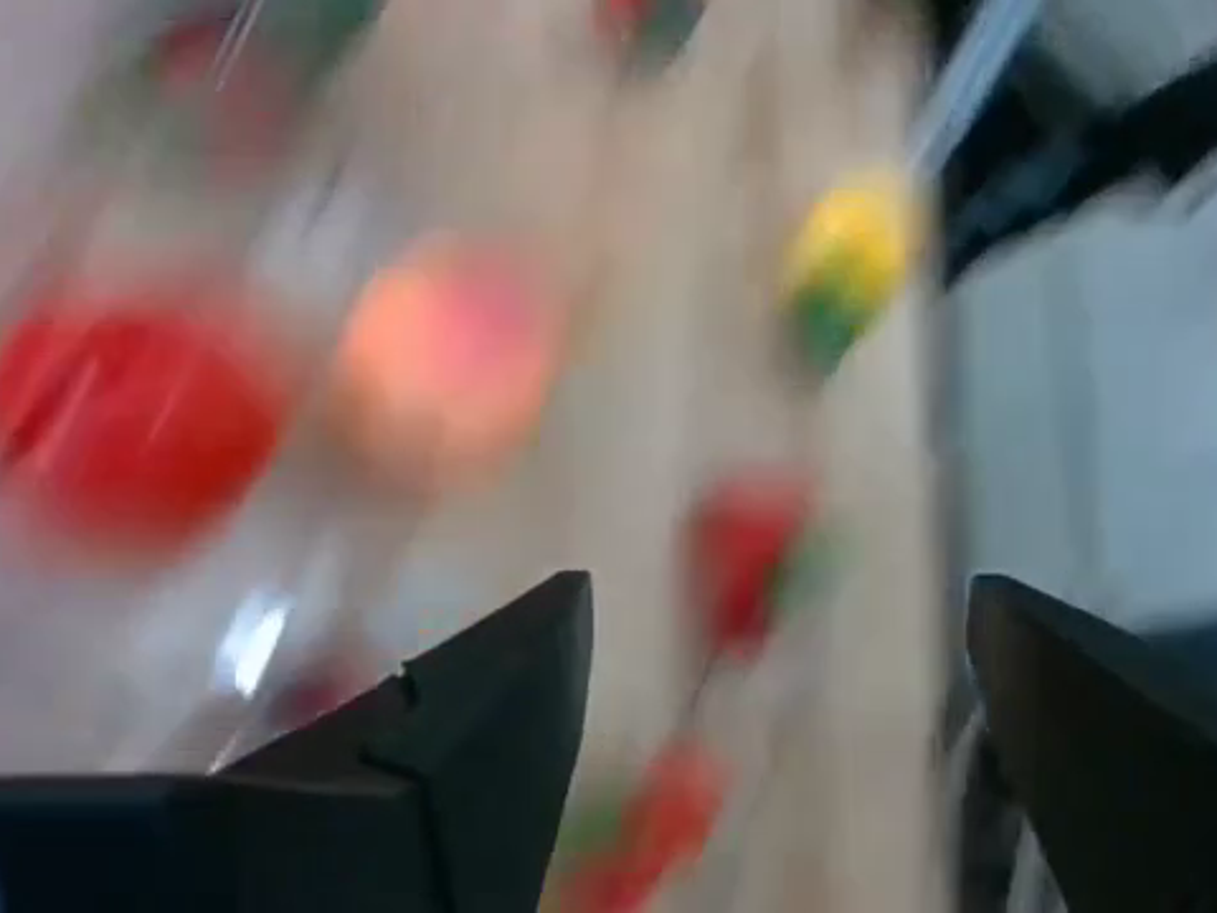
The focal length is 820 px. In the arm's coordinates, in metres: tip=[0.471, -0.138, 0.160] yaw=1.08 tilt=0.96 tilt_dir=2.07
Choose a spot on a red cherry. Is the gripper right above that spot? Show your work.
Red cherry: pixel (125, 409)
Going straight down, the gripper lands at: (413, 709)
Error right in the picture ≈ -0.078 m
Error up in the picture ≈ 0.041 m
Picture right, in the arm's axes = (cos(yaw), sin(yaw)) = (cos(1.08), sin(1.08)) = (0.471, 0.882)
Picture up, in the arm's axes = (-sin(yaw), cos(yaw)) = (-0.882, 0.471)
Move = error right × picture right + error up × picture up = -0.078 × (0.471, 0.882) + 0.041 × (-0.882, 0.471) = (-0.073, -0.049) m
Goal = tip + move = (0.471, -0.138) + (-0.073, -0.049) = (0.398, -0.187) m
Length of the move = √((-0.073)² + (-0.049)²) = 0.088 m
Lined up (within 0.02 m)? 0.088 ≥ 0.02, so no
